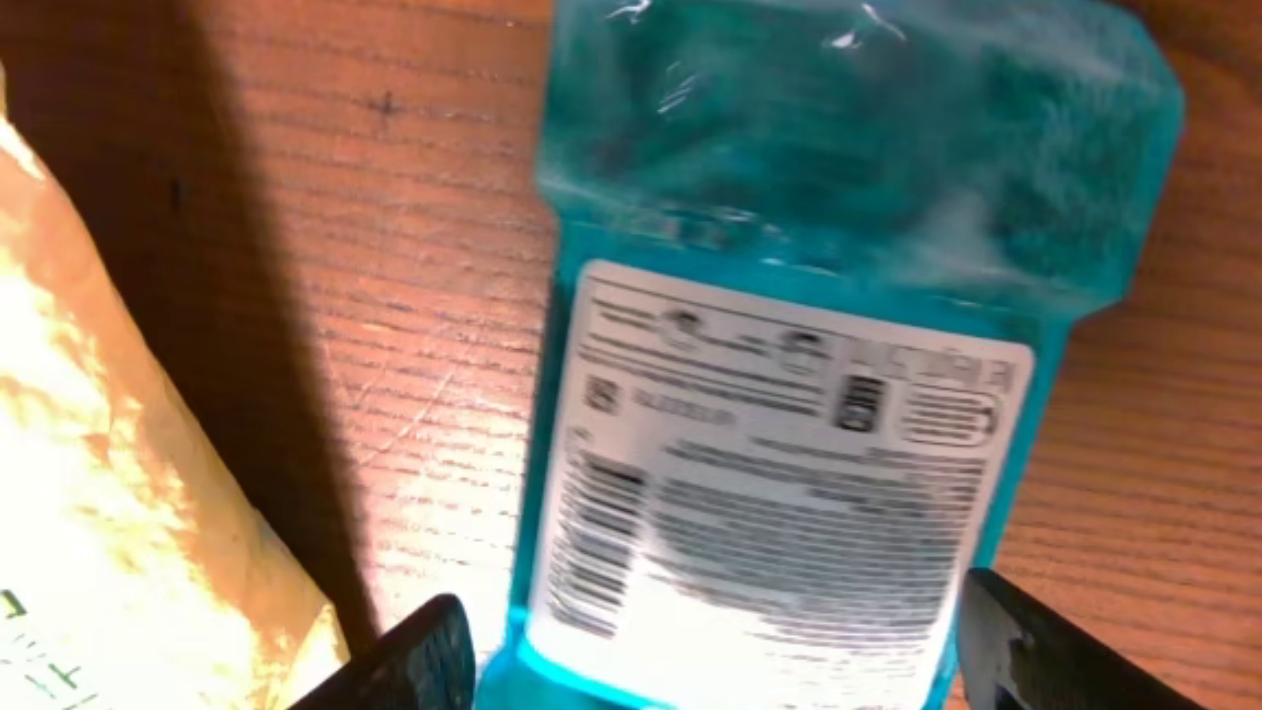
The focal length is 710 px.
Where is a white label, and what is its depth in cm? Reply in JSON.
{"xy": [776, 456], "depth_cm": 8.4}
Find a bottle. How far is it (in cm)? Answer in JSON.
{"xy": [855, 172], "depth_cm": 7.7}
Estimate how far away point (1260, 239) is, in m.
0.112
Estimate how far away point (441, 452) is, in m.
0.124
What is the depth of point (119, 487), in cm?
9.1
